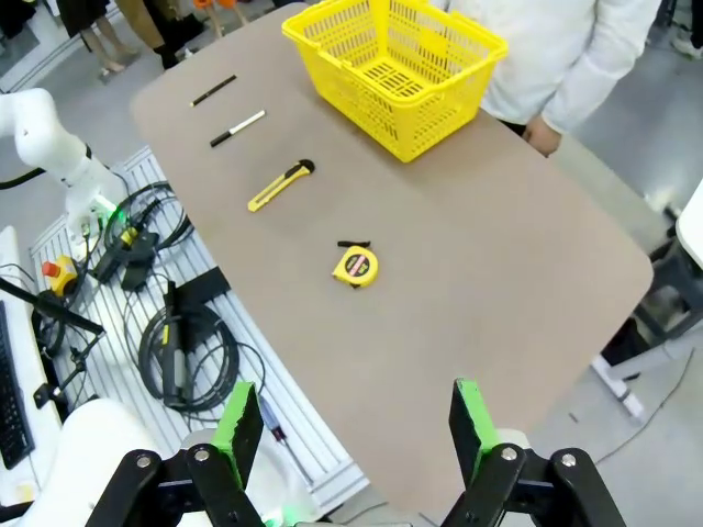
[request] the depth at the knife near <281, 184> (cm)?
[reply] about 71.8 centimetres
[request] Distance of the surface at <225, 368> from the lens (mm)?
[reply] about 751 millimetres
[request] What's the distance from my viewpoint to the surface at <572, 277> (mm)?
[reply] about 545 millimetres
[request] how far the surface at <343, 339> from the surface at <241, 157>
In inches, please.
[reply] about 17.8 inches
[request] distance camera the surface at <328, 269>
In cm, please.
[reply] about 65.6 centimetres
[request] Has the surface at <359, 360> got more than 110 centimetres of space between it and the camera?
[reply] no
